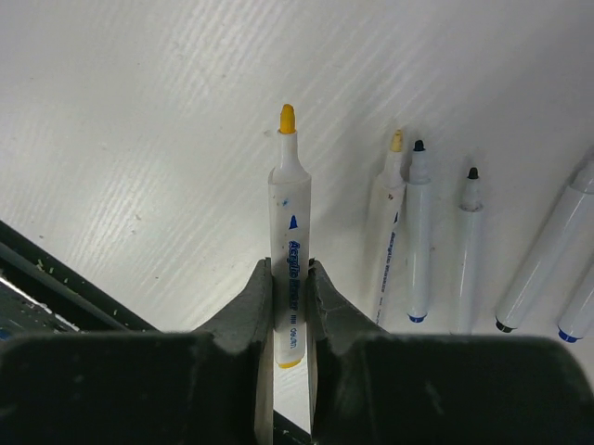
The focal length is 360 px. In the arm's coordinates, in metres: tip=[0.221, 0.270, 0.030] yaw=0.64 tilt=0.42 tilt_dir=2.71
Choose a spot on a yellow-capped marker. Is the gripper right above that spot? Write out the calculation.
Yellow-capped marker: at (288, 115)
Spot straight below the gripper: (302, 238)
Offset right in the image: about 0.002 m
Offset up in the image: about 0.062 m
Image right, in the arm's axes = (cos(yaw), sin(yaw)) = (cos(0.64), sin(0.64)) = (0.802, 0.597)
Image up, in the arm's axes = (-sin(yaw), cos(yaw)) = (-0.597, 0.802)
Move = offset right * image right + offset up * image up = 0.002 * (0.802, 0.597) + 0.062 * (-0.597, 0.802) = (-0.035, 0.051) m
Target = tip + move = (0.221, 0.270) + (-0.035, 0.051) = (0.186, 0.321) m
Distance to move = sqrt((-0.035)^2 + 0.051^2) = 0.062 m
Lined up (within 0.02 m)? 0.062 >= 0.02, so no
